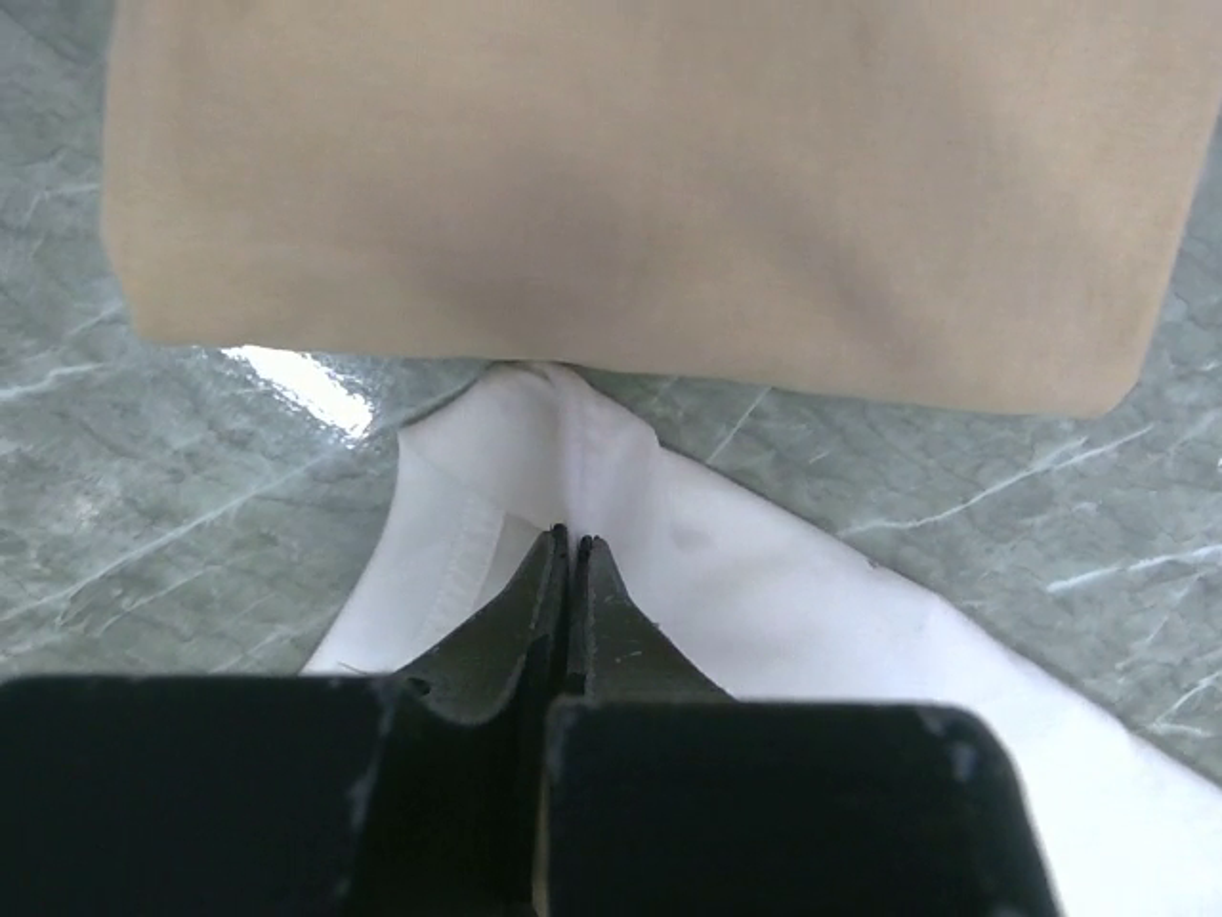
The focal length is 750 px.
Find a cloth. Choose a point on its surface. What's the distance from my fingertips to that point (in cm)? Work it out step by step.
Where the fingertips would meet: pixel (578, 552), depth: about 14.9 cm
Cloth: pixel (875, 199), depth: about 15.8 cm
Forward = object depth - fingertip depth = 15.8 - 14.9 = 0.9 cm
Right of the fingertips: about 6.3 cm
Down from the fingertips: about -7.4 cm
Total distance = sqrt(forward^2 + right^2 + down^2) = sqrt(0.9^2 + 6.3^2 + (-7.4)^2) = 9.8 cm
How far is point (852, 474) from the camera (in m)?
0.210
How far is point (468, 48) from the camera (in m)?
0.136
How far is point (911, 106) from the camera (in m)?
0.155
